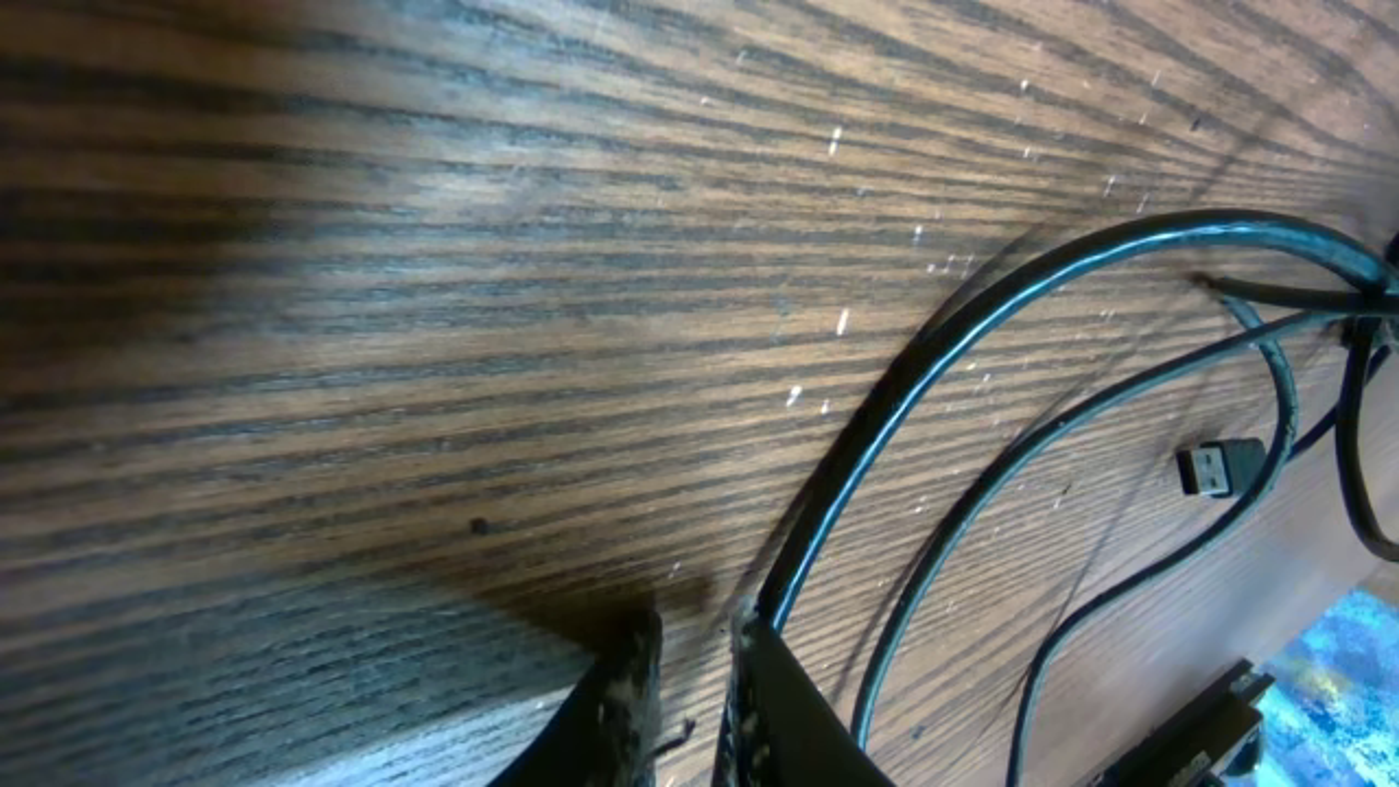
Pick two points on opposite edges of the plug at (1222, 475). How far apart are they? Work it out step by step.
Physical size ≈ 1.4 cm
Edges: (1219, 442), (1224, 497)
Apparent size = √((1224 - 1219)² + (497 - 442)²) = 55 px
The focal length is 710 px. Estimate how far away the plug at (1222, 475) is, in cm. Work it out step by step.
Depth = focal length × physical size / apparent size = 710 × 1.4 / 55 = 18.1 cm
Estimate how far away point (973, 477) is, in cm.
12.7
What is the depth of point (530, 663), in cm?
8.5
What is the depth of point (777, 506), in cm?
9.8
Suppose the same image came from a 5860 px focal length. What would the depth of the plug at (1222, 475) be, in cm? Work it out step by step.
Depth = focal length × physical size / apparent size = 5860 × 1.4 / 55 = 149.2 cm
